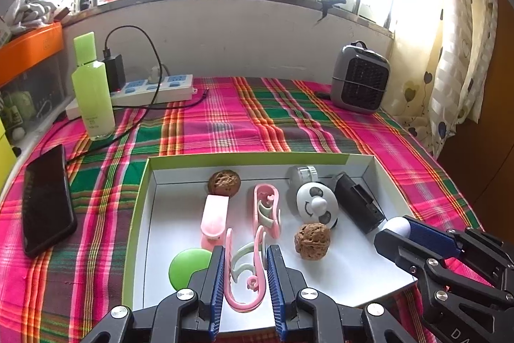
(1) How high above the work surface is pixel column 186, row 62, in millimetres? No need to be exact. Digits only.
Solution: 19
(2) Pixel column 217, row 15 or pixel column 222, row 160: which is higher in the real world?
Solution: pixel column 217, row 15
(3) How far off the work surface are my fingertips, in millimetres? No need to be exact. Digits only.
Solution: 35
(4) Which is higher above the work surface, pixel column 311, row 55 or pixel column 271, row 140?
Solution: pixel column 311, row 55
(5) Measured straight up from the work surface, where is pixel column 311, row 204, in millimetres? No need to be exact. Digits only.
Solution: 23
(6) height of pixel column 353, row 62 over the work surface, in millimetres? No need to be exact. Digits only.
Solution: 101
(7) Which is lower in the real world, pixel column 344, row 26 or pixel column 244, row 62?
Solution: pixel column 244, row 62
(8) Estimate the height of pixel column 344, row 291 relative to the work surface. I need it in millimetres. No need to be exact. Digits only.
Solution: 0
